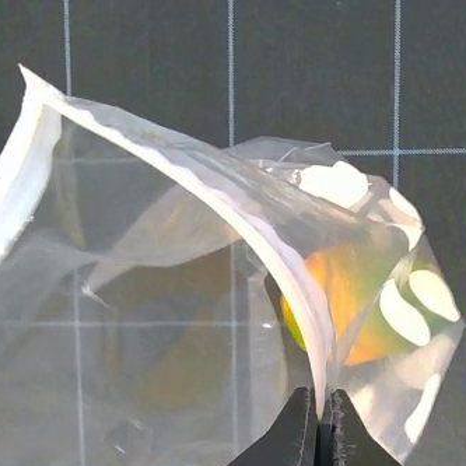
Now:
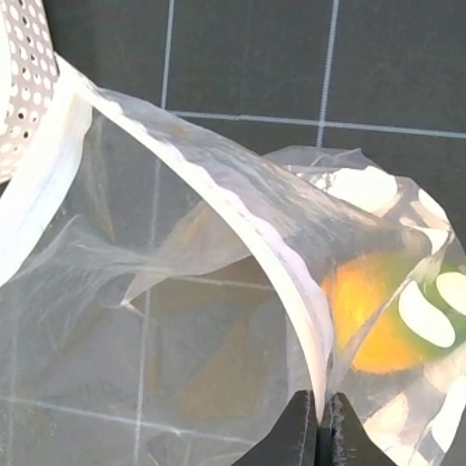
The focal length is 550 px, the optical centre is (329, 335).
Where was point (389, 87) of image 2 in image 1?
[293, 113]
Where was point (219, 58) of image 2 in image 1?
[122, 102]
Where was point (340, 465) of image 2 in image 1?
on the gripper
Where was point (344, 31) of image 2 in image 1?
[243, 64]
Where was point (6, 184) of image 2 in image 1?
out of view
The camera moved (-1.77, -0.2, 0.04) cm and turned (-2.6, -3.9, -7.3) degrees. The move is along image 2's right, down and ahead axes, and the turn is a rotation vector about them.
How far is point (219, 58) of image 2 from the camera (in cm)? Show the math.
In image 1: (122, 102)
Lens distortion: small
Without the rotation = (122, 102) rotated by (2.6, 3.9, 7.3) degrees = (192, 55)
Parallax in x = 192 - 219 = -27 px
Pixels from centre = 192 - 329 = -137 px
Depth = (focal length × move right - pixels from centre × move ahead) / parallax = (550 × (-1.77) - (-137) × 0.04) / (-27) = (-973.5 - (-5.48)) / (-27) = -968.02 / (-27) = 35.9 cm
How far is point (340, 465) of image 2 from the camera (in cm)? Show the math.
In image 1: it moves with the camera, so can't triangulate
Depth ≈ 9.1 cm
